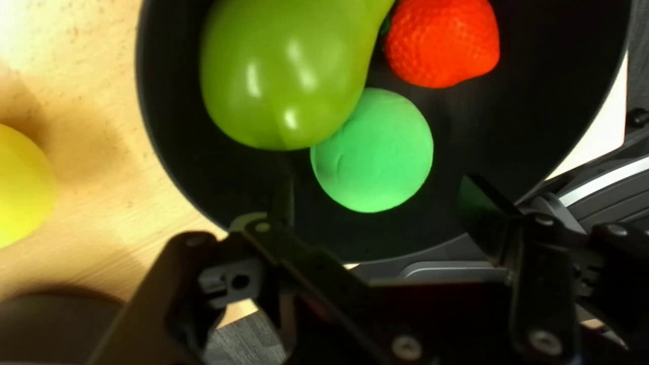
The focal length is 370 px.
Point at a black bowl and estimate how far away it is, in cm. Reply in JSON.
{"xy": [523, 102], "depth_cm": 17.7}
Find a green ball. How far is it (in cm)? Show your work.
Location: (371, 151)
Edges: (335, 201), (418, 110)
Span in the image = √((418 - 335)² + (201 - 110)²) = 123 px
True span ≈ 5.6 cm
Distance = focal length × true span / span in the image = 370 × 5.6 / 123 = 16.8 cm
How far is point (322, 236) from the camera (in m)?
0.184
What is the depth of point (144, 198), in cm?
22.5
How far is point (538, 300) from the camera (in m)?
0.077
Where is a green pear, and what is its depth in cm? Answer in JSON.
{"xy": [284, 76], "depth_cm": 12.4}
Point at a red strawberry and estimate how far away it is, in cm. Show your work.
Location: (441, 43)
Edges: (383, 44), (499, 44)
Span in the image = 499 - 383 = 116 px
True span ≈ 4.5 cm
Distance = focal length × true span / span in the image = 370 × 4.5 / 116 = 14.4 cm
